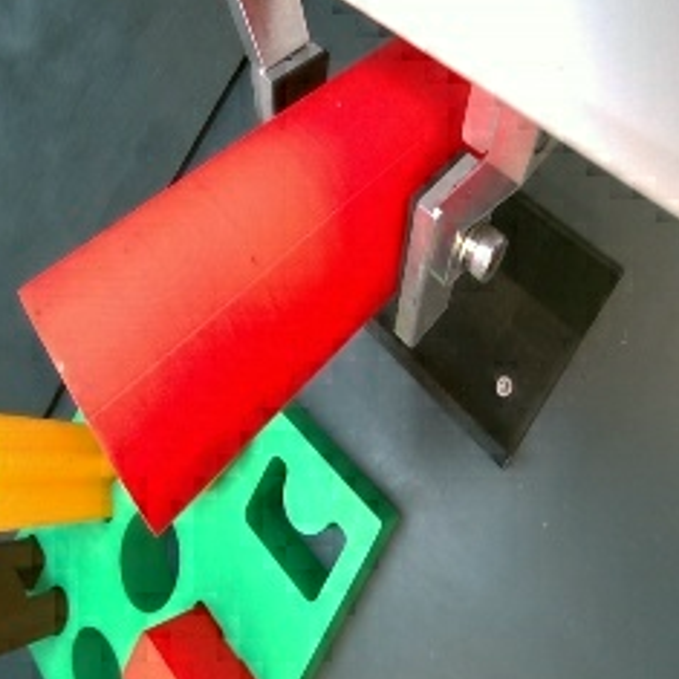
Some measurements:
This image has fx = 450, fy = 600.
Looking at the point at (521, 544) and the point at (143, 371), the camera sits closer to the point at (143, 371).
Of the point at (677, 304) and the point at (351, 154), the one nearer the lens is the point at (351, 154).
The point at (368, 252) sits 12 cm from the camera.
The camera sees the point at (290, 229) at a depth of 11 cm.
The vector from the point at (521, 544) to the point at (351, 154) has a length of 23 cm.
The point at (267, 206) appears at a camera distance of 11 cm.
